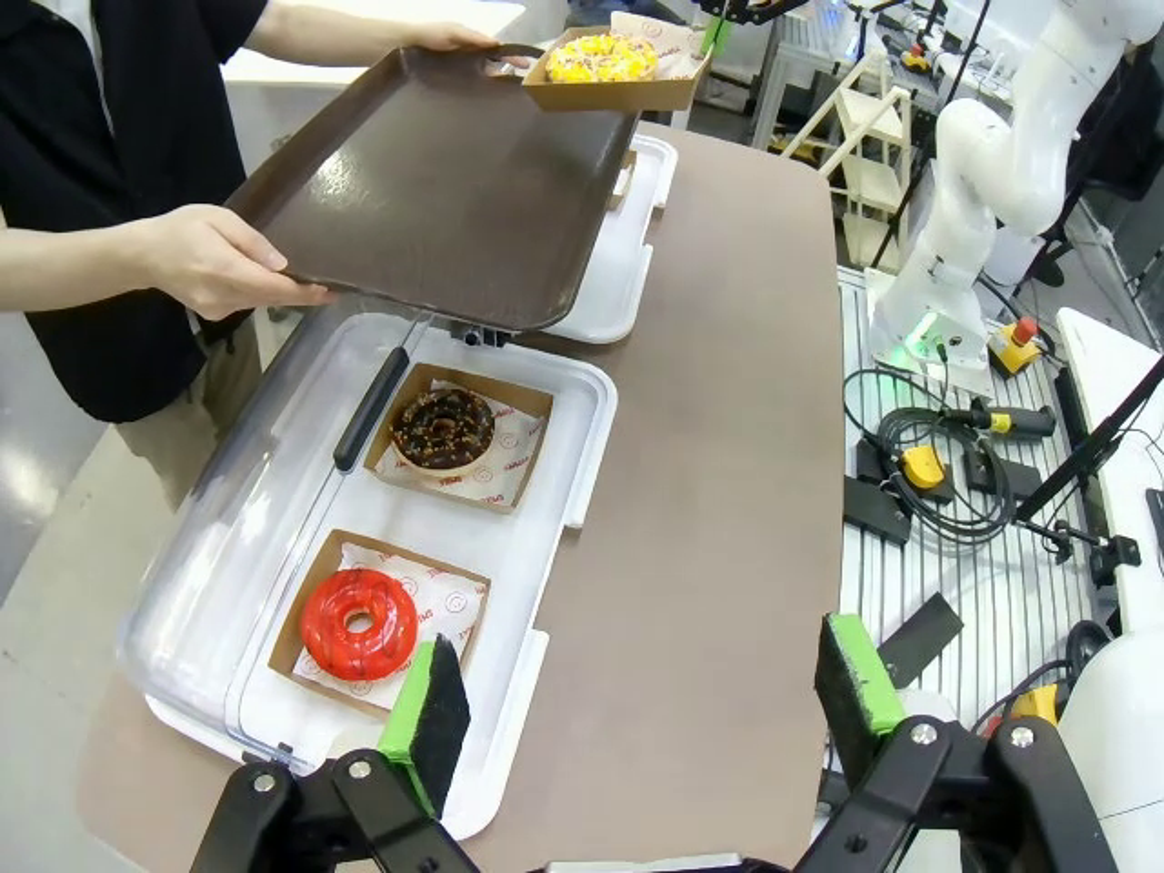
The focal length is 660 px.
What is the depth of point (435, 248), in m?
0.47
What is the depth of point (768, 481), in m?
0.63
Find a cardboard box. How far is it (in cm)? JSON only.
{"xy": [288, 644], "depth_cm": 46.8}
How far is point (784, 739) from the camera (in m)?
0.49
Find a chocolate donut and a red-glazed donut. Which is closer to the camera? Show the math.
Chocolate donut: at (442, 431), depth ≈ 59.1 cm
Red-glazed donut: at (373, 653), depth ≈ 45.7 cm
Depths: 45.7 < 59.1
Closer: red-glazed donut
